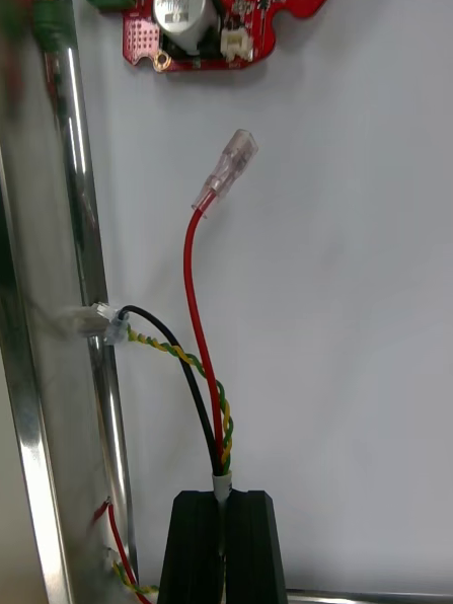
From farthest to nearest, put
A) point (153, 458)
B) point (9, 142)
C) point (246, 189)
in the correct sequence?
point (153, 458)
point (246, 189)
point (9, 142)

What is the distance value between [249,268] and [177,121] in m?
0.056

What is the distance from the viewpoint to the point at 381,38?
0.126m

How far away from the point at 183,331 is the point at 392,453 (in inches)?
3.67

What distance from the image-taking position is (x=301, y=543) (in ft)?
0.543

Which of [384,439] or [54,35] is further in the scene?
[384,439]

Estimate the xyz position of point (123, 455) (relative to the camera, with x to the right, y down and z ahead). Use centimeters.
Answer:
(-4.3, 6.4, 16.5)

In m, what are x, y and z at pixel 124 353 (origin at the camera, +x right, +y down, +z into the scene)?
(-0.040, 0.020, 0.157)

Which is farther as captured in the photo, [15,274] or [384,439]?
[384,439]

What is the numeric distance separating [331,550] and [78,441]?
0.114 metres

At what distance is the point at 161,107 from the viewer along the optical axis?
138 millimetres

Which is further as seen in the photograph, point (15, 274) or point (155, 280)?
point (155, 280)

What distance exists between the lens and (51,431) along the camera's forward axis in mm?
136

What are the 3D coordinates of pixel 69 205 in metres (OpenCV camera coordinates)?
(-0.056, -0.035, 0.143)

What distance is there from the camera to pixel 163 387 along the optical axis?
158mm

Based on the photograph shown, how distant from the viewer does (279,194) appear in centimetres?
13.9

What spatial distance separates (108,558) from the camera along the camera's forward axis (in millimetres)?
168

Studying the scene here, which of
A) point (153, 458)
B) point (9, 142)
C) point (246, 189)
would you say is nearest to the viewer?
point (9, 142)

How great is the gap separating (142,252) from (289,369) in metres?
0.070

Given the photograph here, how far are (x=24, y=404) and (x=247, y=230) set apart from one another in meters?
0.096

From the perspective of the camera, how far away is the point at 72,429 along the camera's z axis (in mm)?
147

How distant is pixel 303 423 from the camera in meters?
0.154

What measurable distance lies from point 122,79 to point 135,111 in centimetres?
1.1
